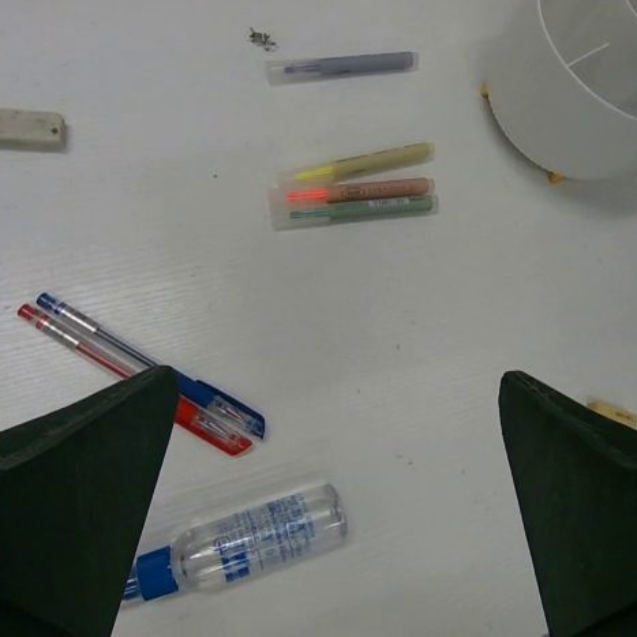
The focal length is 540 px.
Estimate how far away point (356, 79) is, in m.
0.397
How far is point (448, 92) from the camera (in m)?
0.415
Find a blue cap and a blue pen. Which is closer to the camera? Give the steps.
Blue cap: at (156, 576), depth: about 25.9 cm
Blue pen: at (198, 392), depth: about 30.2 cm
Comparison: 25.9 < 30.2
Answer: blue cap
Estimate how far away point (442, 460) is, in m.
0.334
